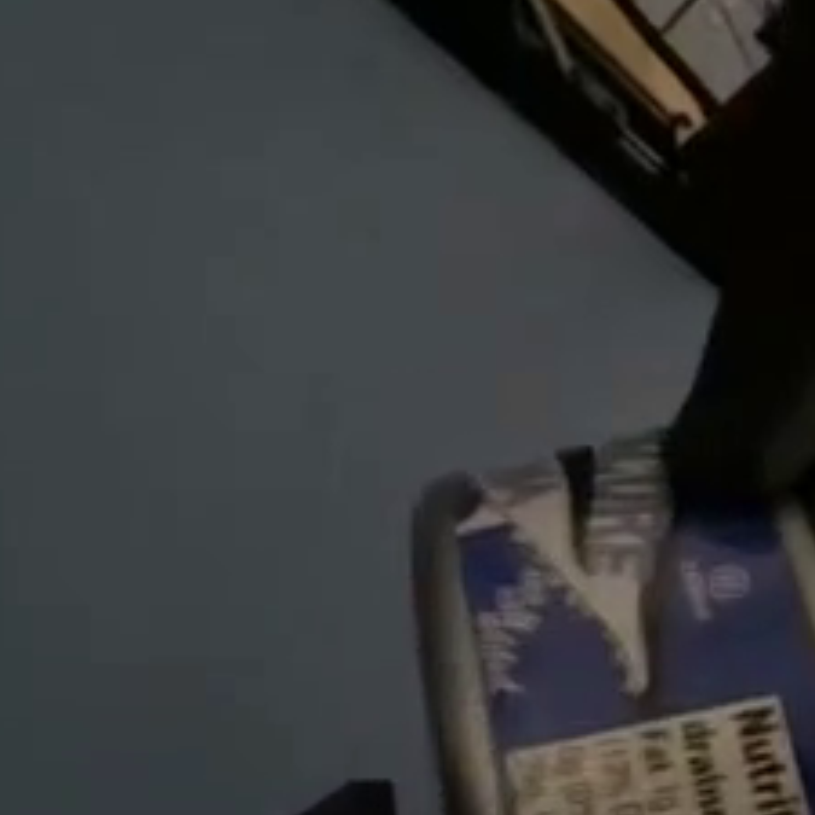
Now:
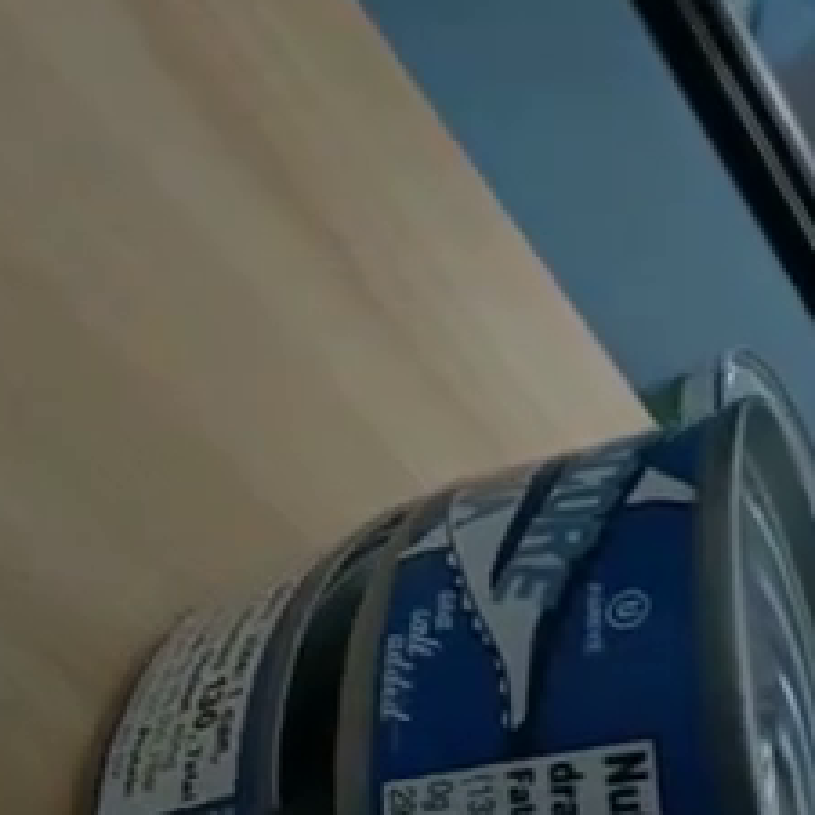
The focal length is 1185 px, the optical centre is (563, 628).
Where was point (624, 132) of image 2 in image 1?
out of view
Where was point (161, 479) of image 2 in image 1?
out of view
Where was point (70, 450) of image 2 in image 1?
out of view
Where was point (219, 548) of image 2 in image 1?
out of view
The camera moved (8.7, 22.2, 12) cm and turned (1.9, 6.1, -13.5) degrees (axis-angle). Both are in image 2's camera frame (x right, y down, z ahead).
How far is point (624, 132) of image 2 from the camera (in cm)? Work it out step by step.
In image 1: out of view, so can't triangulate
Depth by eye ≈ 44.8 cm
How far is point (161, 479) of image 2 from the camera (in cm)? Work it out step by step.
In image 1: out of view, so can't triangulate
Depth by eye ≈ 15.1 cm
